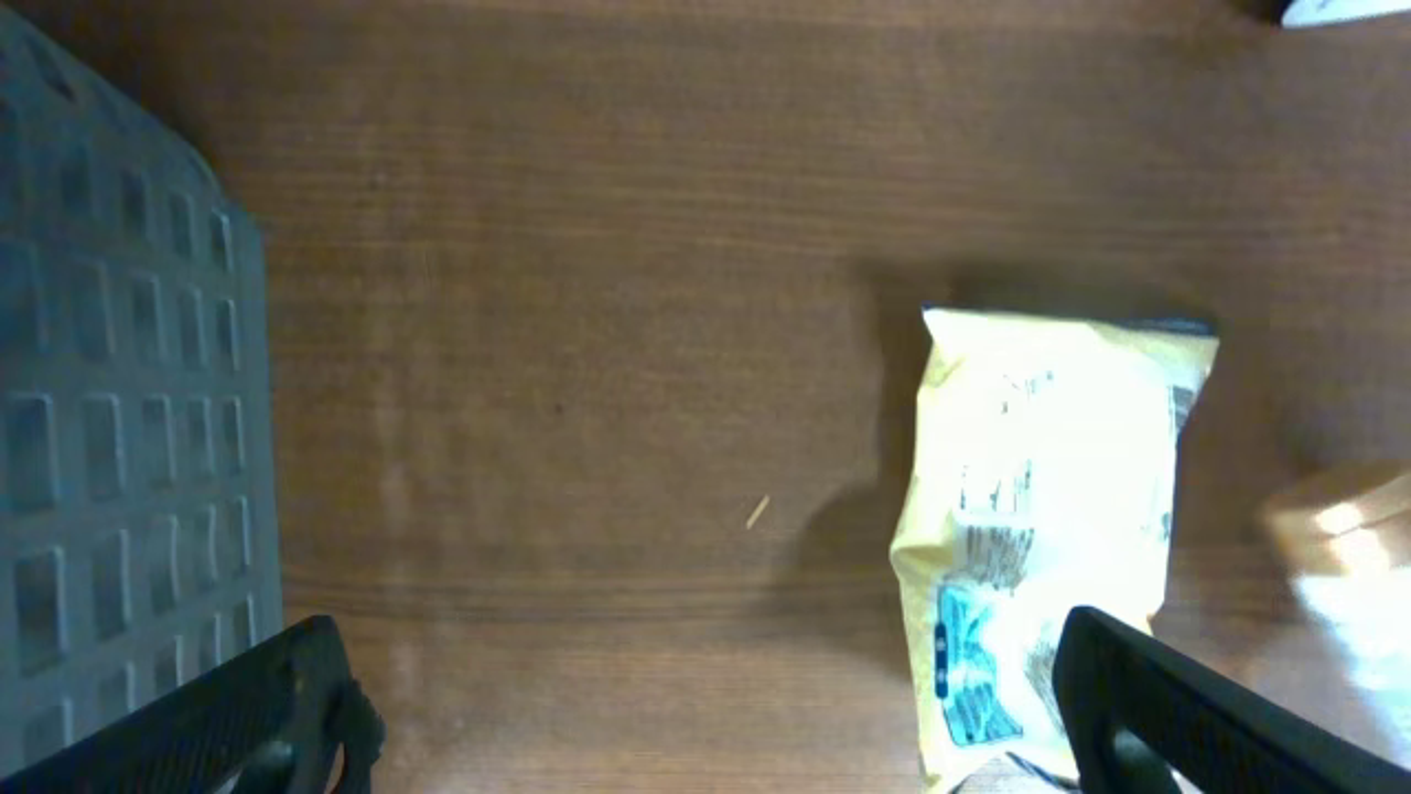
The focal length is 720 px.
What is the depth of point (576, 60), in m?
0.319
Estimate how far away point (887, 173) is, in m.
0.322
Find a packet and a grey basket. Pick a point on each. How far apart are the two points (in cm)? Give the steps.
Packet: at (1054, 398), depth ≈ 29.4 cm
Grey basket: at (139, 539), depth ≈ 21.7 cm
Gap across the image ≈ 32.0 cm
Depth gap = 29.4 − 21.7 = 7.7 cm
Total distance = √(gap across the image² + depth gap²) = √(32.0² + 7.7²) = 32.9 cm
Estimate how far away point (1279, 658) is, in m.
0.324
